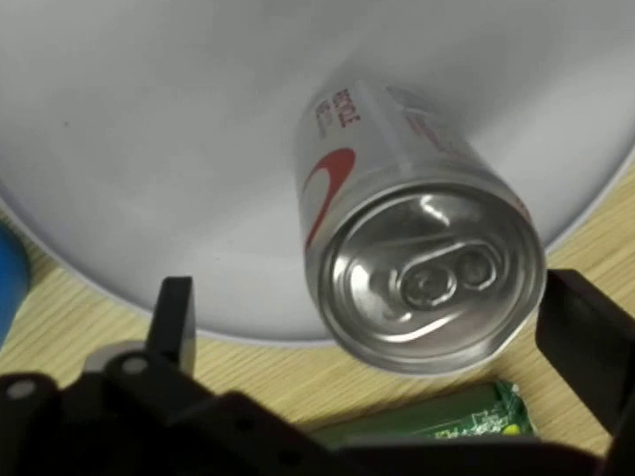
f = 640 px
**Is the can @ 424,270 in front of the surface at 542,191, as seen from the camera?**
yes

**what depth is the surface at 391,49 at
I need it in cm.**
roughly 23.6cm

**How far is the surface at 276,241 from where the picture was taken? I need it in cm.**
roughly 26.3cm

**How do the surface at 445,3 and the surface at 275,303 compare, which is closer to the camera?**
the surface at 445,3

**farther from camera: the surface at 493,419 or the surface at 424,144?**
the surface at 493,419

